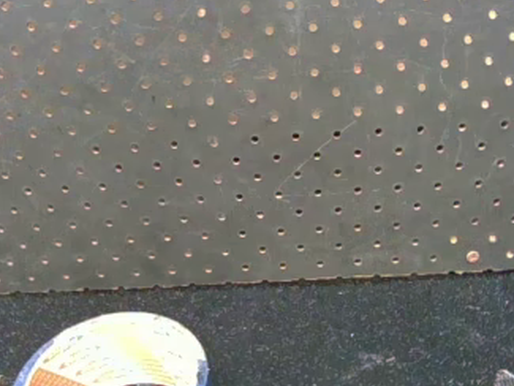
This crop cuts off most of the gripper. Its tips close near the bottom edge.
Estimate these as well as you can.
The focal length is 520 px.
Gripper-frame vertical error to the tape roll (cm)? Number only. Positive means down.
+15.9

would 8 centimeters of forward travel leave the gripper short of the tape roll
True or false?
true

Lateral offset, tool tip to the tape roll (cm)? Number only. Use signs: + is right.
-8.6

